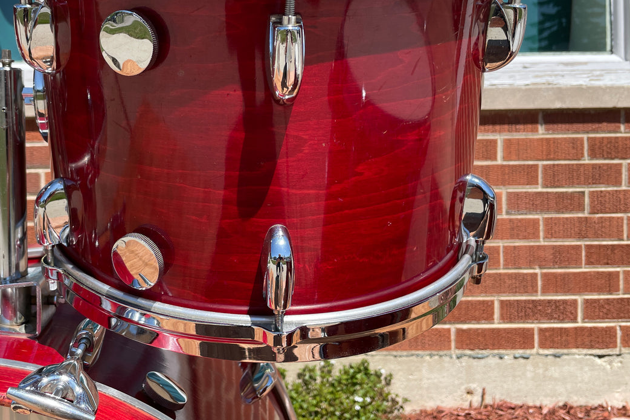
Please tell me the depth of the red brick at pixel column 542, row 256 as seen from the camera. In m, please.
3.0 m.
